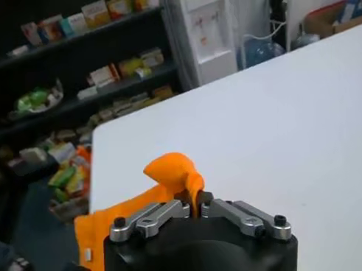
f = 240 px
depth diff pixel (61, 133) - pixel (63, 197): 53 cm
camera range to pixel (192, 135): 52 cm
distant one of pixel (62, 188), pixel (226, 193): Pixel (62, 188)
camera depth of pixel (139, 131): 58 cm
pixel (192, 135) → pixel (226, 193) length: 17 cm
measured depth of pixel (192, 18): 141 cm
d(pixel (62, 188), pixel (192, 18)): 125 cm
